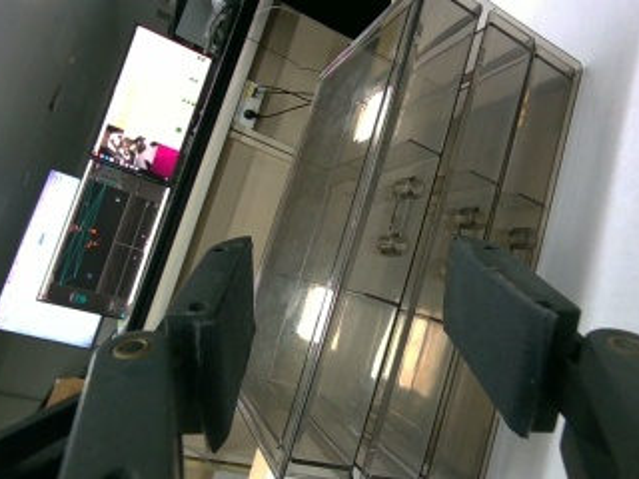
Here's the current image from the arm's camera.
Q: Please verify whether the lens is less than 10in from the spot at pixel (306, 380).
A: yes
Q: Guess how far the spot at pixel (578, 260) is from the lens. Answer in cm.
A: 20.1cm
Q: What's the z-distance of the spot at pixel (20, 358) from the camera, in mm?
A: 3420mm
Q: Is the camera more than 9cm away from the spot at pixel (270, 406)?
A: yes
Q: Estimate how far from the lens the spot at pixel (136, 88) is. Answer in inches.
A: 63.2in
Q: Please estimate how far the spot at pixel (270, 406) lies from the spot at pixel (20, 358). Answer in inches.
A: 161.1in
